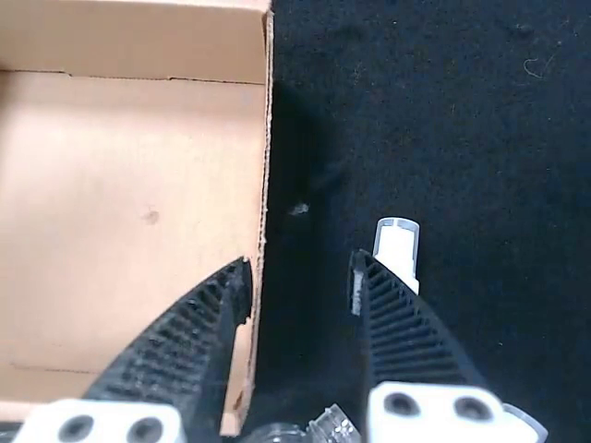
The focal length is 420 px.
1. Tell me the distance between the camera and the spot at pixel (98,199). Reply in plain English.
About 188 millimeters from the camera.
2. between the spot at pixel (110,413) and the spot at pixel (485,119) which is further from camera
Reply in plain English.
The spot at pixel (485,119), I'd say.
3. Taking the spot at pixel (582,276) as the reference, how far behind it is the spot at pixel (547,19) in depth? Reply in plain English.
Approximately 31 millimeters.
